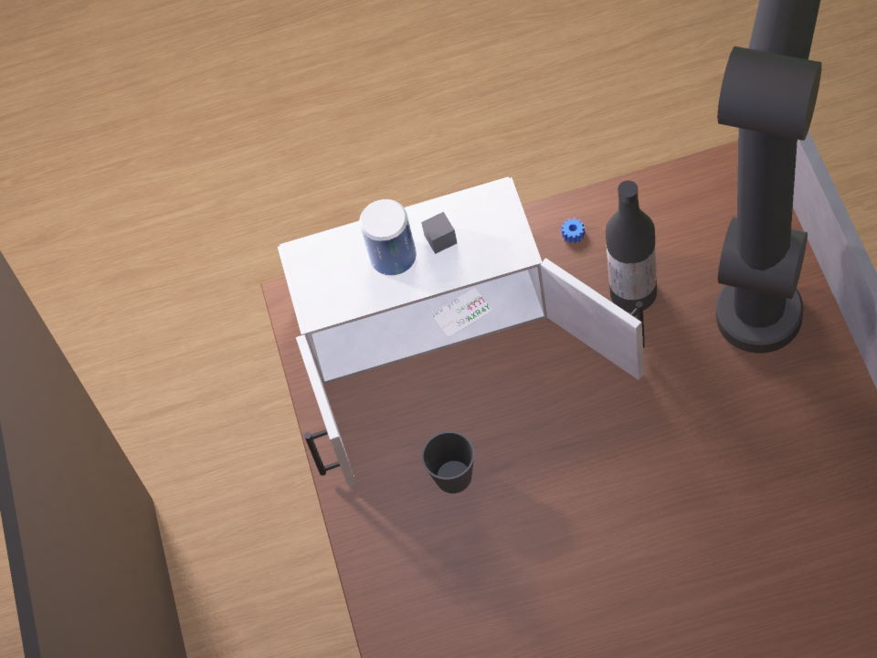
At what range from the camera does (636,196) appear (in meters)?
2.73

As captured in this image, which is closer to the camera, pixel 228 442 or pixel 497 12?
pixel 228 442

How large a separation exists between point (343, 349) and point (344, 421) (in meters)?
0.13

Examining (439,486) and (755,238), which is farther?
(439,486)

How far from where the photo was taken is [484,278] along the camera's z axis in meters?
2.84

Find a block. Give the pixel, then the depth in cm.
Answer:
(438,232), 284.5 cm

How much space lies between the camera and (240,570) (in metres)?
3.54

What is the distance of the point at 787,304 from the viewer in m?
2.91

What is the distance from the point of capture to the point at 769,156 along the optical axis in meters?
2.46

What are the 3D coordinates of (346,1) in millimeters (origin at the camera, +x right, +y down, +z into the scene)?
(-209, -747, 4207)

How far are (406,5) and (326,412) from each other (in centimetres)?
166.3

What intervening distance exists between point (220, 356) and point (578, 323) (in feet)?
3.61

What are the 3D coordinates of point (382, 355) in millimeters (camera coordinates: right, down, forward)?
(-91, 44, 2980)

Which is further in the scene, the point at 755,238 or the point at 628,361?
the point at 628,361

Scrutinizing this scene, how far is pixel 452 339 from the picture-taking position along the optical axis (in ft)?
9.77

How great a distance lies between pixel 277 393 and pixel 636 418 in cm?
105.5

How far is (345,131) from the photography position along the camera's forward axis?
4.03 m

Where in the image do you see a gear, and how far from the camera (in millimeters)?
(573, 234), 3038 millimeters

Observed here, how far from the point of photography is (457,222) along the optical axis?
9.504 ft
